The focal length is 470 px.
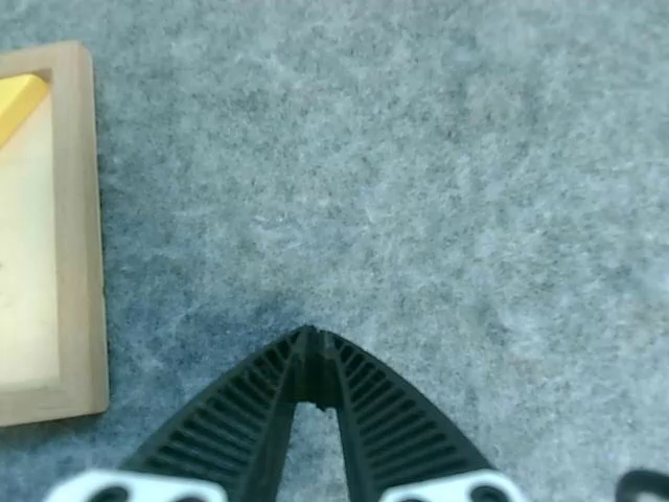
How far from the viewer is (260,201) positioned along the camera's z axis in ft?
0.49

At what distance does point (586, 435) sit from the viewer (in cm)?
12.8

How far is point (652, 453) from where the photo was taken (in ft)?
0.41

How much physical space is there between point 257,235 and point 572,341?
0.10 meters

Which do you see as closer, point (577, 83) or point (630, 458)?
point (630, 458)

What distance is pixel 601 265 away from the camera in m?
0.14

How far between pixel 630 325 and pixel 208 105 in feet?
0.48

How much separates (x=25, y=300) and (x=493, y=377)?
0.474ft

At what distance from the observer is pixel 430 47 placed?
0.506 ft

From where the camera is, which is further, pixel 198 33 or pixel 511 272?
pixel 198 33

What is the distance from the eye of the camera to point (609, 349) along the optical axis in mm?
132

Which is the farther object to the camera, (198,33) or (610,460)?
(198,33)

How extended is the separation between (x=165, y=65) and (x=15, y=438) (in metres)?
0.13

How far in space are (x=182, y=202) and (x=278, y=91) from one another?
48 millimetres

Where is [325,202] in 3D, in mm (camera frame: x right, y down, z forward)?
(-7, -15, 148)

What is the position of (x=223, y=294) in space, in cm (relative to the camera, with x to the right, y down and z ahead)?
(-3.8, 1.3, 14.5)

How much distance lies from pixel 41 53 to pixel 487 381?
0.18 meters

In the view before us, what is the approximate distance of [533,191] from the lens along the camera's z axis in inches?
5.61

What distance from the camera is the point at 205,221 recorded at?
15.0 centimetres

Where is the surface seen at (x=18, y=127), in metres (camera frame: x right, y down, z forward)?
(-0.111, -0.042, 0.159)

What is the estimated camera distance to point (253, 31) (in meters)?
0.16
